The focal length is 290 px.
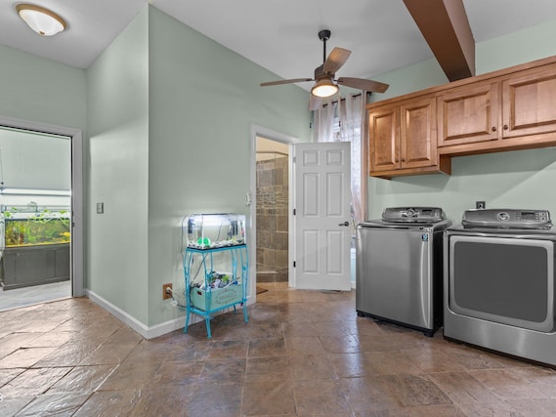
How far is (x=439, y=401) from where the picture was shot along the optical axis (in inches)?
63.5

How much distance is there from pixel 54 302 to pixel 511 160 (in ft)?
16.9

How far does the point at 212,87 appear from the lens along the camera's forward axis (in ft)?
9.69

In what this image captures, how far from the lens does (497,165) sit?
9.12ft

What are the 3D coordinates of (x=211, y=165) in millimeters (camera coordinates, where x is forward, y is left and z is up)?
(2937, 678, 440)

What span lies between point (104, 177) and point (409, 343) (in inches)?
136

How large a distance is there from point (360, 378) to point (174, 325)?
166 centimetres

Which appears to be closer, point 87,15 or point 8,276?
point 87,15

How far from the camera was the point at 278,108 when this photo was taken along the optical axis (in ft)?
12.4

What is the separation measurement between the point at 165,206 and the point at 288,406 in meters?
1.82

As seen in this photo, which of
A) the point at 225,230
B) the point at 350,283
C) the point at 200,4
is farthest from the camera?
the point at 350,283

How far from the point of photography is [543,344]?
1.92 metres

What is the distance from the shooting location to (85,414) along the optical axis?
156 cm

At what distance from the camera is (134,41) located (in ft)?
8.70

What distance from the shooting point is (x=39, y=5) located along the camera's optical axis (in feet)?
8.04

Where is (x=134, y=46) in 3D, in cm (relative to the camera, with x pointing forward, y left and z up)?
(265, 132, 149)

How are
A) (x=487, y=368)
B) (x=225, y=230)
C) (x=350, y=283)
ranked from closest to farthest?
1. (x=487, y=368)
2. (x=225, y=230)
3. (x=350, y=283)

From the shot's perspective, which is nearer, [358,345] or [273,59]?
[358,345]

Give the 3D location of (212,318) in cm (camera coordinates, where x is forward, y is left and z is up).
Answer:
(288, 65, -111)

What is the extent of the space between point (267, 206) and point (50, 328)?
309cm

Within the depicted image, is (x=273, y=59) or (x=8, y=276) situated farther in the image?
(x=8, y=276)

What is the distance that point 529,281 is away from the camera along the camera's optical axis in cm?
200

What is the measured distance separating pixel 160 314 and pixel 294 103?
3.13m
